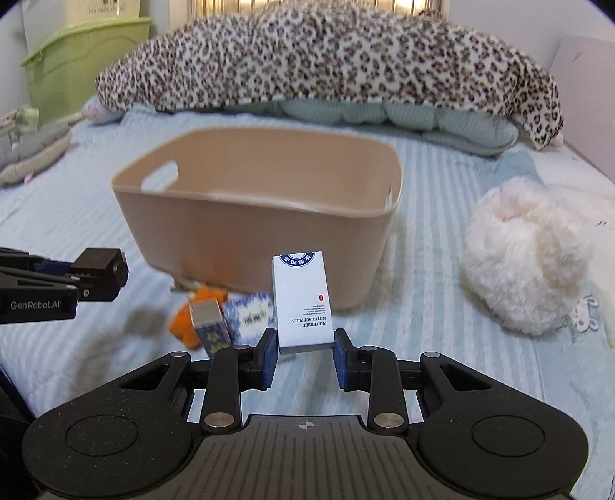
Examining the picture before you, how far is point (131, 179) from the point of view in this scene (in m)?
0.28

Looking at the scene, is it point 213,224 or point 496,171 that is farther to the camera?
point 496,171

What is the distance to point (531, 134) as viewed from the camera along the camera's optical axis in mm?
545

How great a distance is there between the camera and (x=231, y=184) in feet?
1.37

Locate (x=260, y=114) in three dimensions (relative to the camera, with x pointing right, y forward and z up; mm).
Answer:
(-135, 748, 457)

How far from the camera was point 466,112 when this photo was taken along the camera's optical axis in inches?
21.95

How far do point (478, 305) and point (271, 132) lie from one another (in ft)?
1.12

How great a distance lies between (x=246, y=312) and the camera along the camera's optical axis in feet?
0.82

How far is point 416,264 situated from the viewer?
1.077 feet

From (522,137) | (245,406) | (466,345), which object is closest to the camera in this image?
(245,406)

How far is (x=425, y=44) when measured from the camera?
492mm

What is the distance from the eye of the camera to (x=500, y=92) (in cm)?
48.3

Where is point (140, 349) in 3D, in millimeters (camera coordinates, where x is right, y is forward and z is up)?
(-160, 236, -77)

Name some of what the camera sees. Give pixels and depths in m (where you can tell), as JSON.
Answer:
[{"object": "white fluffy plush", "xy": [527, 265], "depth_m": 0.230}, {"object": "black cube", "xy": [102, 273], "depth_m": 0.178}, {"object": "beige bin", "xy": [262, 239], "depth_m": 0.224}, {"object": "green storage box", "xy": [84, 58]}, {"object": "leopard-print blanket", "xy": [326, 58], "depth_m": 0.576}, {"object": "blue-and-white patterned box", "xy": [249, 315], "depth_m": 0.248}]

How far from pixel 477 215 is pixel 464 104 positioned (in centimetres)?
44.6

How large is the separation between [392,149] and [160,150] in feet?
0.96

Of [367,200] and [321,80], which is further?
[321,80]

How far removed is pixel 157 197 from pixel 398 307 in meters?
0.26
